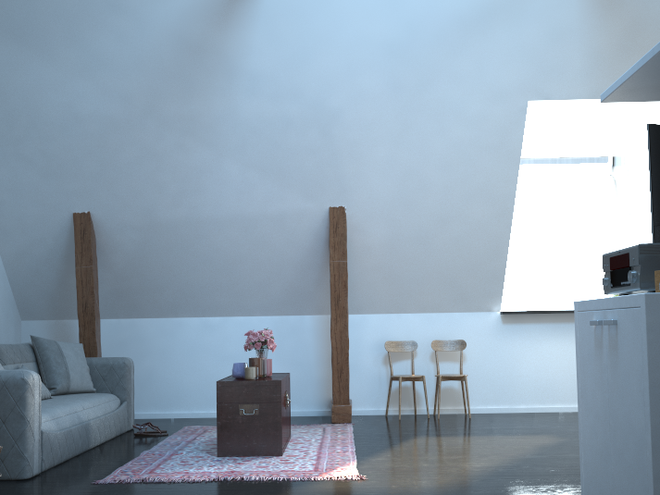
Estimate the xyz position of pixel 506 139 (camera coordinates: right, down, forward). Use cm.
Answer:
(144, -88, 673)

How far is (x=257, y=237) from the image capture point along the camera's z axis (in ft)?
23.9

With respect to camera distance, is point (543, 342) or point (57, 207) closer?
point (57, 207)

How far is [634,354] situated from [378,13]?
3889 millimetres

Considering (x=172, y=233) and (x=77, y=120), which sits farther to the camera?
(x=172, y=233)

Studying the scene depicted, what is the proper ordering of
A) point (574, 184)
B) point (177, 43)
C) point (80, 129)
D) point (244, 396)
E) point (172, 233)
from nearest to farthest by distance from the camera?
1. point (244, 396)
2. point (177, 43)
3. point (80, 129)
4. point (172, 233)
5. point (574, 184)

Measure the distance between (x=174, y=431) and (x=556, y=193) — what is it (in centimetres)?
910

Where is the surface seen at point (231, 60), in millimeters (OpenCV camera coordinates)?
(-752, -1429, 6332)

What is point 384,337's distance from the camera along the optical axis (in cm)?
776

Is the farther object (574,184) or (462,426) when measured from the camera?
(574,184)

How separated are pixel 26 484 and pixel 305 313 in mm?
3699

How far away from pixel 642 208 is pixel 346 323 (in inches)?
125

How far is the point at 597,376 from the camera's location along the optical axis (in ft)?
11.1

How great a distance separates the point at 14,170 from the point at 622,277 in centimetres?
524

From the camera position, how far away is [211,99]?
21.4ft

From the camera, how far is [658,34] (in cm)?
623

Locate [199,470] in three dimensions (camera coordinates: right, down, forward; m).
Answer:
(-0.77, 1.31, 4.76)

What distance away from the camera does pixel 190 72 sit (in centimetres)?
639

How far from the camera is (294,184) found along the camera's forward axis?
6965 mm

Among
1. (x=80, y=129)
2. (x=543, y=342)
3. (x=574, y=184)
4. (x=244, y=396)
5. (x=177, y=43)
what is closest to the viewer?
(x=244, y=396)

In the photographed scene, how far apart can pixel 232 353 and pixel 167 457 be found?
252 centimetres

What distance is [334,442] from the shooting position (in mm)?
5834

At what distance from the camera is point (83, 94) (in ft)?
21.3
